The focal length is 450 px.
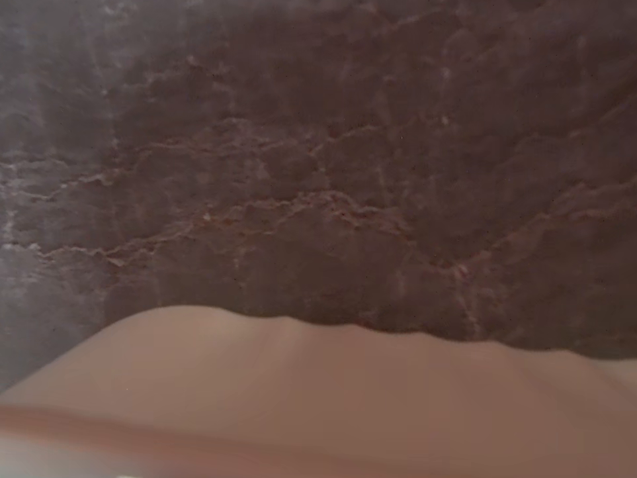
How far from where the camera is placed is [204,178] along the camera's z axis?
4.19 inches

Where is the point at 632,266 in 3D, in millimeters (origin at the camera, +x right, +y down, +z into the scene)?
(71, 6, 101)

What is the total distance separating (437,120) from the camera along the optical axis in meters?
0.099

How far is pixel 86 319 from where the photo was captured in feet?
0.387

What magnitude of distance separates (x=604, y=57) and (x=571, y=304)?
0.051 m

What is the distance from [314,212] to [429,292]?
3.3cm

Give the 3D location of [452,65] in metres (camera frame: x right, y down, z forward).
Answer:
(0.029, -0.035, 0.096)

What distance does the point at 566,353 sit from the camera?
0.351 ft

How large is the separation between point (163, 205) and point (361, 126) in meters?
0.051

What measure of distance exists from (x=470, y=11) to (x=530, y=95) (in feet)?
0.069

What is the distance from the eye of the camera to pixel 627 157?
0.317 feet

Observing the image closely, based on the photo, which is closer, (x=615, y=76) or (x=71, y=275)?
(x=615, y=76)

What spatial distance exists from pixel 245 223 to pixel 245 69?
0.109ft

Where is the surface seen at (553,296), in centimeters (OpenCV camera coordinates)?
(5.5, 1.2, 10.5)

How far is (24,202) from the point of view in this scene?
112mm

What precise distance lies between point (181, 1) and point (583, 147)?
9.4cm

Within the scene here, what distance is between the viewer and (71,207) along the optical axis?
0.365ft

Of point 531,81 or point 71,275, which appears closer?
point 531,81

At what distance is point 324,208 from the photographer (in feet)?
0.346

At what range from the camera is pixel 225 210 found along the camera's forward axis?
0.108 meters
